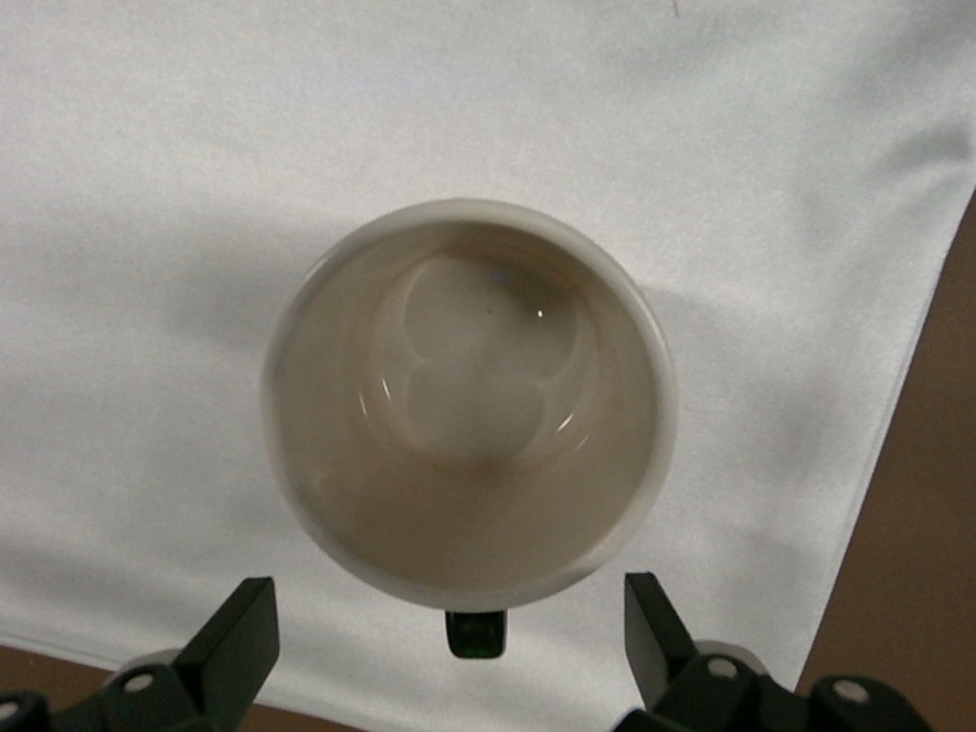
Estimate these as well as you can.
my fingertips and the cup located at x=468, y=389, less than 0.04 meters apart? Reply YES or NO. NO
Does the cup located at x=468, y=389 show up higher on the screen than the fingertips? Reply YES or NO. YES
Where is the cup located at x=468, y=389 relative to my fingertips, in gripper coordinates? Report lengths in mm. Right: 3 millimeters; up: 47 millimeters; forward: 52 millimeters
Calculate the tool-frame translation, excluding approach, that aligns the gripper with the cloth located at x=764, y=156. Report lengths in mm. Right: 103 millimeters; up: 126 millimeters
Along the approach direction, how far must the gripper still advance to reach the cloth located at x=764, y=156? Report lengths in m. Roughly 0.047 meters
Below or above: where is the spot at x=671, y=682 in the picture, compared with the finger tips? Below
